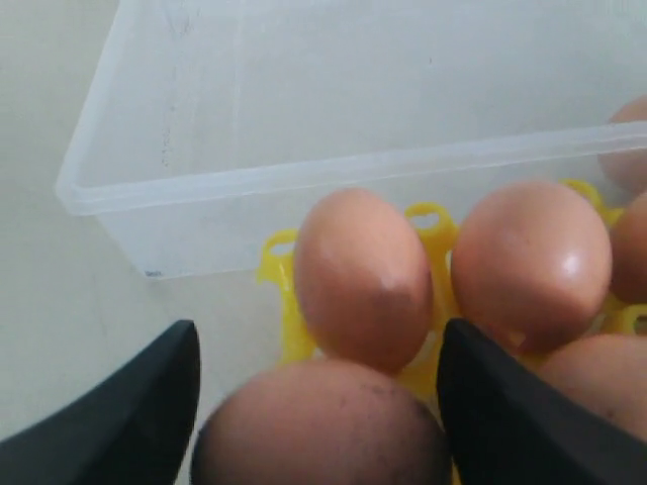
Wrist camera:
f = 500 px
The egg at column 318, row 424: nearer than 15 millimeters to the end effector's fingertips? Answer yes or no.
no

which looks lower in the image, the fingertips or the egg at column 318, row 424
the egg at column 318, row 424

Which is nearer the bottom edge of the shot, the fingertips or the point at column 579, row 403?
the point at column 579, row 403

